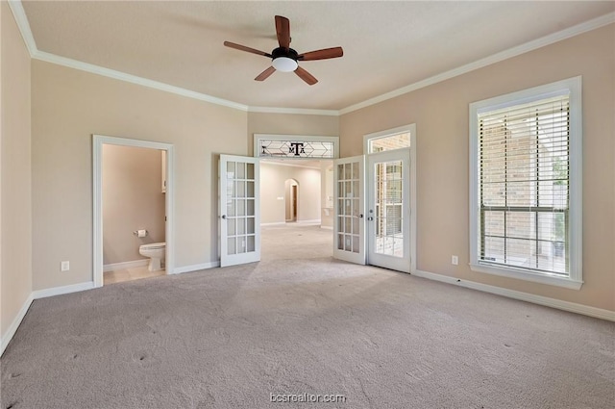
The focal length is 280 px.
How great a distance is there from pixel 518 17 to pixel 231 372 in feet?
13.3

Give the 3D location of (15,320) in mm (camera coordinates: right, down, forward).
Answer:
(-2690, 1072, 2594)

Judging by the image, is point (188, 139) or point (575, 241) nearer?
point (575, 241)

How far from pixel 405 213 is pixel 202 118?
12.4 feet

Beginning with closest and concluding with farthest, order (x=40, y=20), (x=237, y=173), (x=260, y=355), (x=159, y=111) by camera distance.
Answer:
(x=260, y=355) → (x=40, y=20) → (x=159, y=111) → (x=237, y=173)

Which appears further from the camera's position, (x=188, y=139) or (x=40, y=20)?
(x=188, y=139)

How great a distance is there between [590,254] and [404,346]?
2.30 m

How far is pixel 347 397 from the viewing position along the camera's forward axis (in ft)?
5.62

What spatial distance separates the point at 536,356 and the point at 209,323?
9.06 ft

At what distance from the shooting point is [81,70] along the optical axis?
12.1 ft

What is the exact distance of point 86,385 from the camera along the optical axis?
1.83m

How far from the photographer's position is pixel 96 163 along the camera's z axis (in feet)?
12.4

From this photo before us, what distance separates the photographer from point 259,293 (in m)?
3.62

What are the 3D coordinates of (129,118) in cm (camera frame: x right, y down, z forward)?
(-260, -125, 410)

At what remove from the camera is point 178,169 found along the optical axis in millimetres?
4594

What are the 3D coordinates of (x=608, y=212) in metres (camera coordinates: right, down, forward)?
(2.98, 0.08, 2.79)

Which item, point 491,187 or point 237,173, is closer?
point 491,187

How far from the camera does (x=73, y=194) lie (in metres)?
3.64

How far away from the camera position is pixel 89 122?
376 centimetres

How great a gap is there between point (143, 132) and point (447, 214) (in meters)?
4.65

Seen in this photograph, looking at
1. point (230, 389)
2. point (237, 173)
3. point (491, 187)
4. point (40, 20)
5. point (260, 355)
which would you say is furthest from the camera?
point (237, 173)

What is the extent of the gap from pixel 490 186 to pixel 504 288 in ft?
4.21

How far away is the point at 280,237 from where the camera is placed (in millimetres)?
8867
